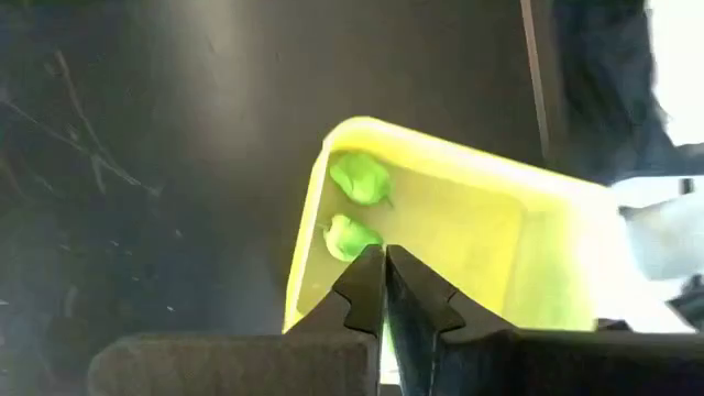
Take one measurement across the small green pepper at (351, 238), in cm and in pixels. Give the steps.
Actual size ~ 2.5 cm
Opposite edges: (340, 260), (360, 223)
Size in pixels = sqrt((360 - 340)**2 + (260 - 223)**2) = 42 px
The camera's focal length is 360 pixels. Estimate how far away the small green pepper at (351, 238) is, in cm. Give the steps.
Distance = focal length * actual size / size in pixels = 360 * 2.5 / 42 = 21.4 cm
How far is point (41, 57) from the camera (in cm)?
17.6
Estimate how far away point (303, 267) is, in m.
0.205
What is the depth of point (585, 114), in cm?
27.5
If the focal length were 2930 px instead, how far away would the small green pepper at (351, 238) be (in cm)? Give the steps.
Distance = focal length * actual size / size in pixels = 2930 * 2.5 / 42 = 174.4 cm
